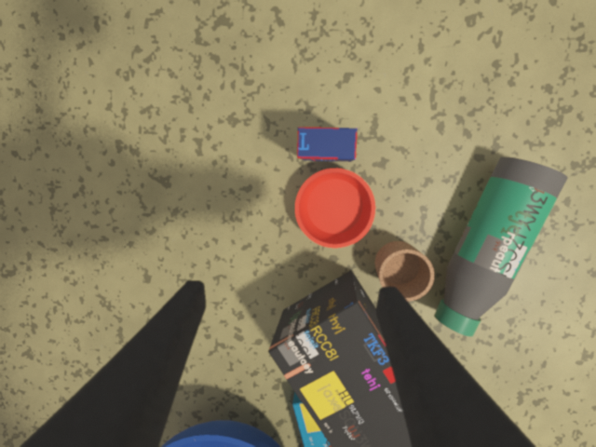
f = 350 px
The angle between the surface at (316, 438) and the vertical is 90 degrees.
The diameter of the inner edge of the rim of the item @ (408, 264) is 3 cm.
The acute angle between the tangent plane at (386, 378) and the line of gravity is 90 degrees.
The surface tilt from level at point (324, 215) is 0 degrees.
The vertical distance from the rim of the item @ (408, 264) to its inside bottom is 3 cm.
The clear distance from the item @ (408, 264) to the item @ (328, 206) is 2 cm.
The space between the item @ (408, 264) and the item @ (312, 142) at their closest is 7 cm.
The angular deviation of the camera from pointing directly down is 10 degrees.
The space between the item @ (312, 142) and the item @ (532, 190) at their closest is 10 cm.
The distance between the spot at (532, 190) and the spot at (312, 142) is 15 cm.
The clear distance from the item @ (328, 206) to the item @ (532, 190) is 6 cm.
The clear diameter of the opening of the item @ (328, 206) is 5 cm.
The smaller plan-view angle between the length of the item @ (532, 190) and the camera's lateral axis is 69 degrees.
